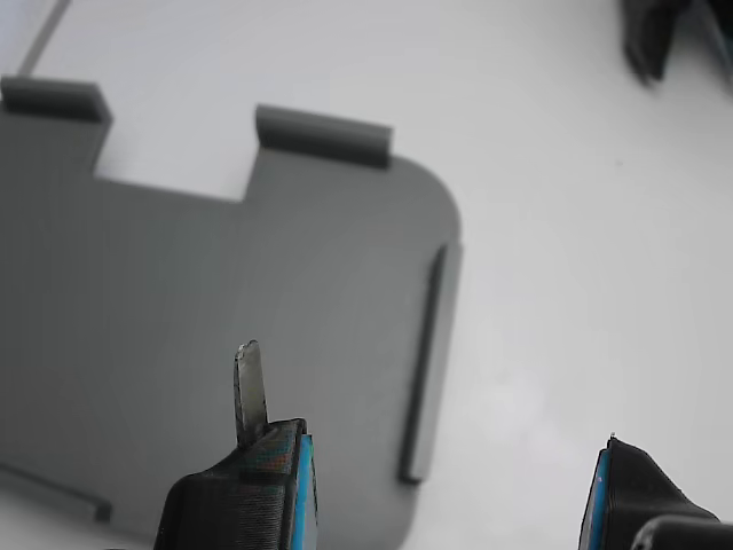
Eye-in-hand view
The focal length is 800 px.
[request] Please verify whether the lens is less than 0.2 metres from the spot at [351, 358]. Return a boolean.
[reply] False
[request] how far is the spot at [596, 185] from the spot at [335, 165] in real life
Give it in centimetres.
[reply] 14.1 centimetres.
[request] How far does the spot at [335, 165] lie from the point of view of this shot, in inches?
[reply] 12.2 inches.
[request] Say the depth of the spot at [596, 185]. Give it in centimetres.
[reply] 37.6 centimetres.
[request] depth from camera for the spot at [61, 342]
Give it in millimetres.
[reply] 284 millimetres.
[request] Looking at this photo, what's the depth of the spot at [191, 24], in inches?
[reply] 15.9 inches.
